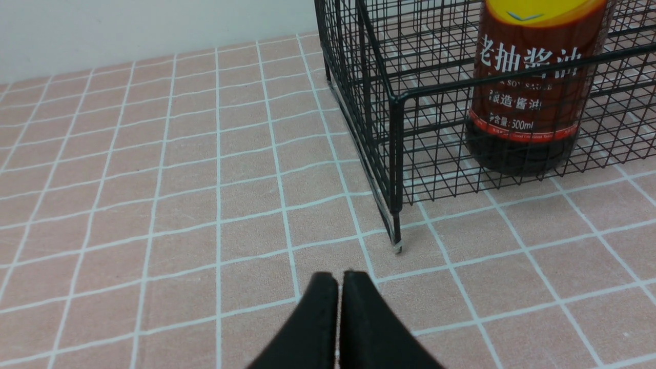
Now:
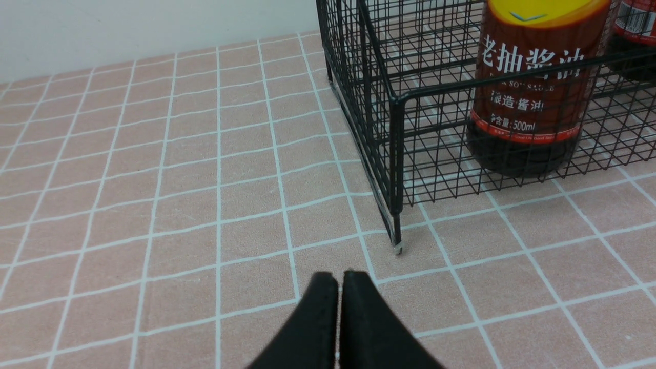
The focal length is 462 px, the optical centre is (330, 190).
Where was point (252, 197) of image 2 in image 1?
[252, 197]
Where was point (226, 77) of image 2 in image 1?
[225, 77]
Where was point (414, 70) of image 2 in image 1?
[413, 70]
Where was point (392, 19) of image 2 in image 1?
[390, 19]
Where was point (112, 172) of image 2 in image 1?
[112, 173]
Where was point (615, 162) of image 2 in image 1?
[613, 160]
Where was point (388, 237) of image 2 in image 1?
[387, 236]
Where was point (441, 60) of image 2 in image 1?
[439, 60]
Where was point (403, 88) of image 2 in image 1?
[401, 88]
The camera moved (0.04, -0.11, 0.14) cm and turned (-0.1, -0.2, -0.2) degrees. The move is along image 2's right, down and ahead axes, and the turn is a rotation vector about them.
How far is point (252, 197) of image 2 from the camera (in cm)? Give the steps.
Match in image 1: (252, 197)
Lens distortion: small
Without the rotation = (252, 197) rotated by (0.1, 0.2, 0.2) degrees = (254, 196)
Shift in x = 254 - 252 = 2 px, too small to triangulate
Depth: about 38.1 cm
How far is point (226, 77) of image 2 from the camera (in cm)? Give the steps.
Match in image 1: (225, 77)
Lens distortion: small
Without the rotation = (225, 77) rotated by (0.1, 0.2, 0.2) degrees = (227, 76)
Shift in x = 227 - 226 = 1 px, too small to triangulate
Depth: about 53.0 cm
